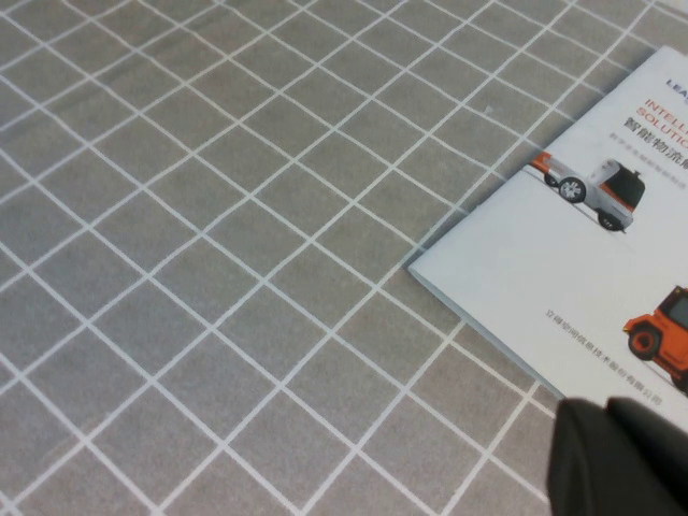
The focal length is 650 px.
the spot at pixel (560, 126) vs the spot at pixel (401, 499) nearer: The spot at pixel (401, 499)
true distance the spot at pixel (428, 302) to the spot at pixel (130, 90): 244 mm
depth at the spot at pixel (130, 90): 436 mm
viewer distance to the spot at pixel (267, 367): 338 mm
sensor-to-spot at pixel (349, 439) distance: 321 mm
